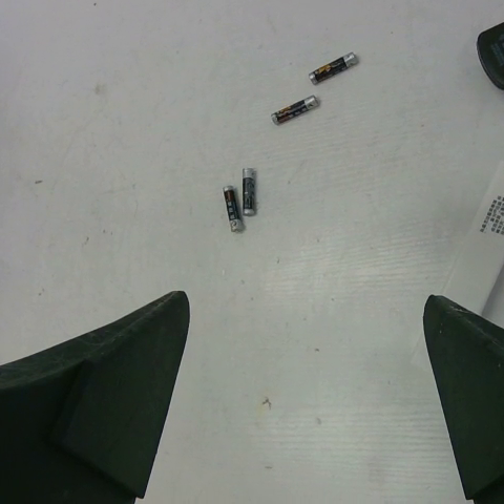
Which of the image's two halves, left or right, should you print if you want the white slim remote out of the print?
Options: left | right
left
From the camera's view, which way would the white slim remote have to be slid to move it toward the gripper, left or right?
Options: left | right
left
